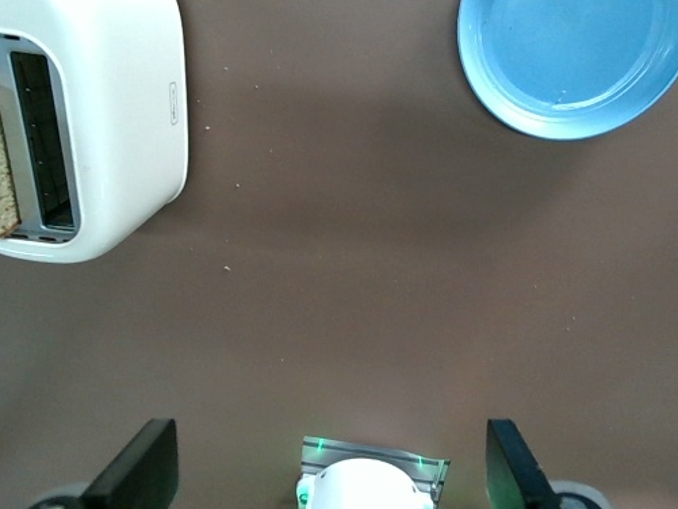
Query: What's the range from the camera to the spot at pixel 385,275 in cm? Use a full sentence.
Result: The estimated depth of the spot at pixel 385,275 from the camera is 58 centimeters.
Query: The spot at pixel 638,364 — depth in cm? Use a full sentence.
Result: Relative to the camera, the spot at pixel 638,364 sits at a depth of 59 centimeters.
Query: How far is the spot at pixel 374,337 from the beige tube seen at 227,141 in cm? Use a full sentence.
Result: There isn't a beige tube in this view.
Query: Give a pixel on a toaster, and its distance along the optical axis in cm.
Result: 104,104, 37 centimeters
